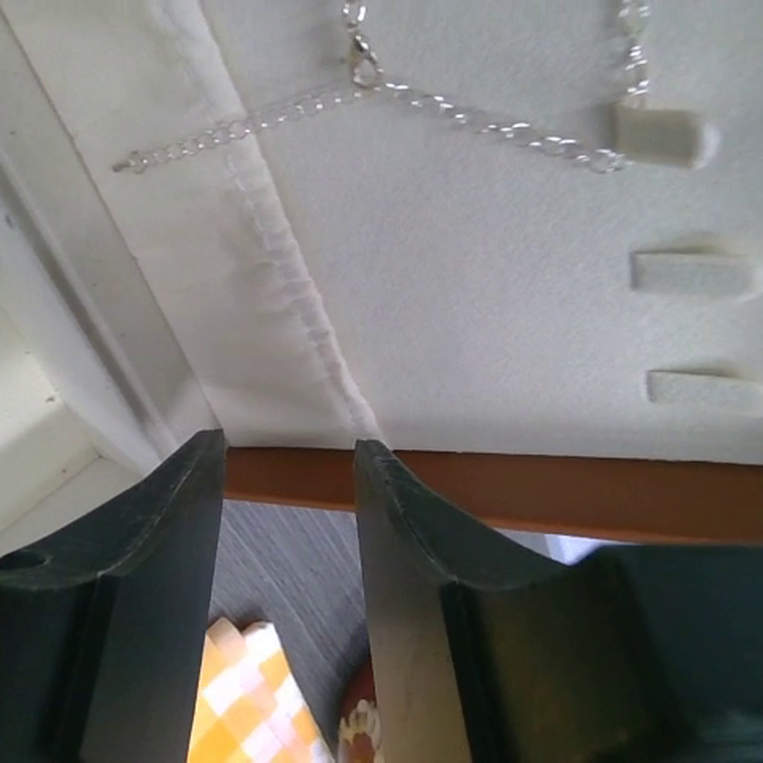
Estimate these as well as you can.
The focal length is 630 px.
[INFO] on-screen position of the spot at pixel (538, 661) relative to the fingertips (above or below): below
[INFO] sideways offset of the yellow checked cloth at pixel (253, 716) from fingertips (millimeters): 19 left
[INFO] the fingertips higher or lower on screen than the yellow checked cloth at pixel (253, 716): higher
